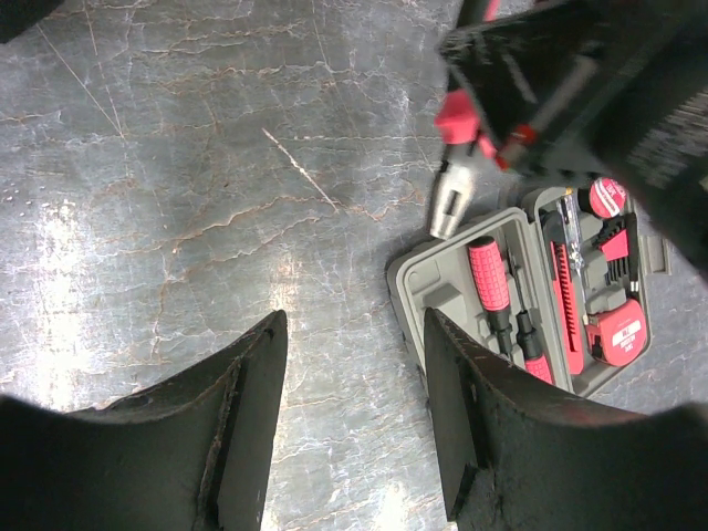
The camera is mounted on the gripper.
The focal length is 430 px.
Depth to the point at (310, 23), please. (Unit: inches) 10.2
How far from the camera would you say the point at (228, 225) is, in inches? 10.1
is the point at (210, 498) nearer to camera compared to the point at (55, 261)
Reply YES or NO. YES
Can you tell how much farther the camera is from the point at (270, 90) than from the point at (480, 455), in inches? 6.9
